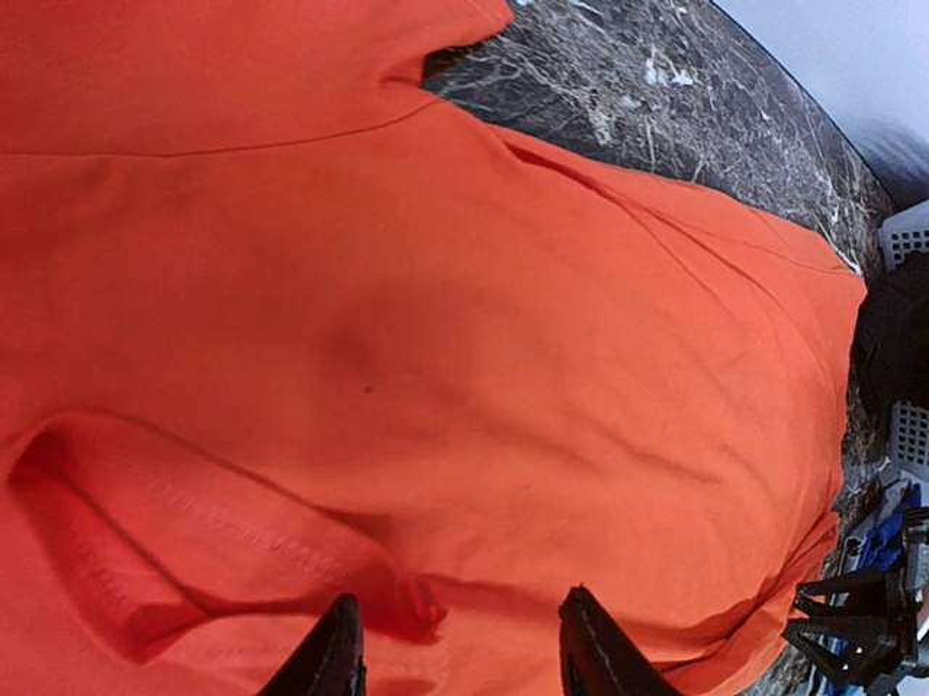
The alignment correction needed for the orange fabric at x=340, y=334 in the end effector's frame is 3.5 centimeters left and 3.4 centimeters up.
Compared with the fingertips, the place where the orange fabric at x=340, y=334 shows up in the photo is higher.
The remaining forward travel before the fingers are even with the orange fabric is 6.7 centimeters.
